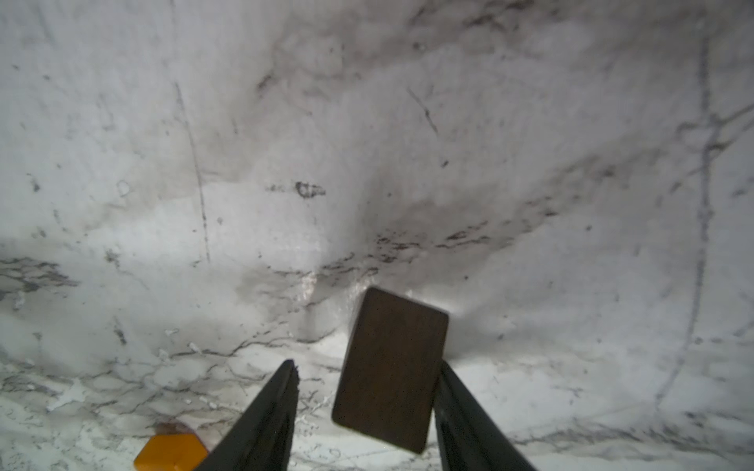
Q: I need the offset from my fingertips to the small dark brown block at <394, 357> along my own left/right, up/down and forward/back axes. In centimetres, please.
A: Right by 1.0 centimetres, up by 1.4 centimetres, back by 0.4 centimetres.
